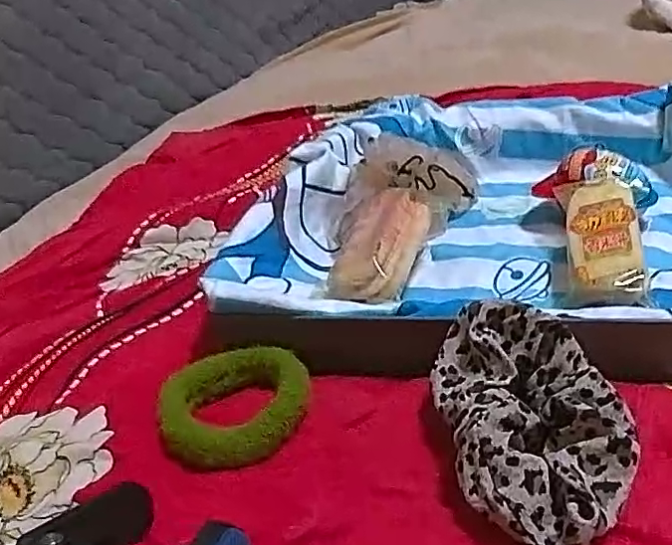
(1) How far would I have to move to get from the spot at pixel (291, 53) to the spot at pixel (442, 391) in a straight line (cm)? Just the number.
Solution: 105.0
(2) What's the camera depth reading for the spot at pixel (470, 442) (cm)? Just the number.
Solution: 20.4
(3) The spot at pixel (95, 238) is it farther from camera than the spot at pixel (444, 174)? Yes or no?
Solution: Yes.
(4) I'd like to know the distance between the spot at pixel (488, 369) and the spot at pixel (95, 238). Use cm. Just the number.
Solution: 35.8
